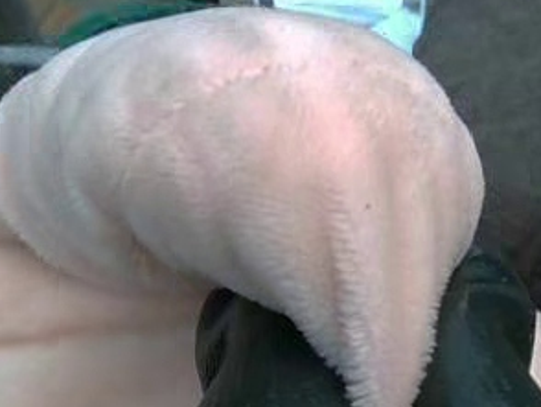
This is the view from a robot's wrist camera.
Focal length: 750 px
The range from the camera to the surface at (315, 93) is 6.9 cm.
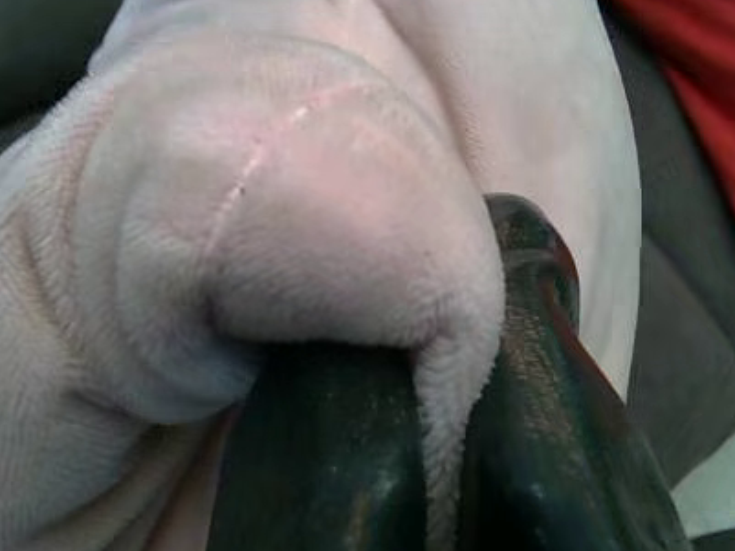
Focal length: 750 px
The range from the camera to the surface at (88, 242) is 6.4 cm.
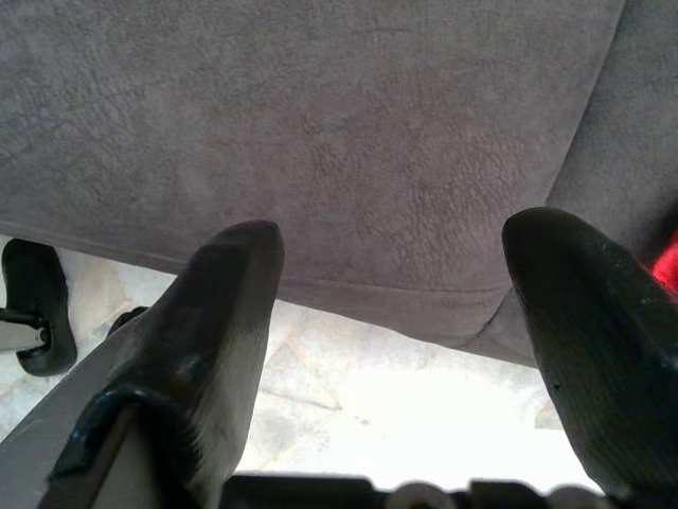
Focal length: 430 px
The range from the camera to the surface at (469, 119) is 21.2 cm.
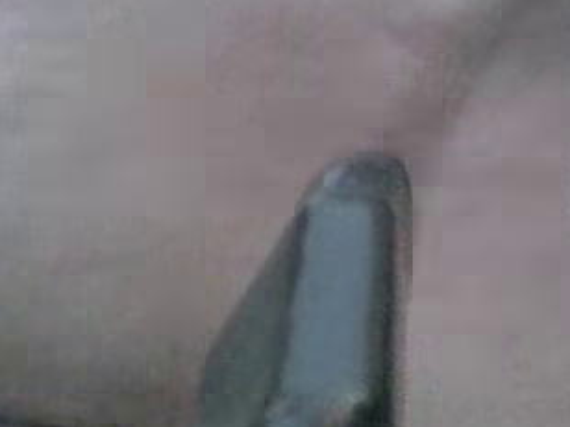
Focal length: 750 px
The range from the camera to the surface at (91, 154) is 25.0 cm.
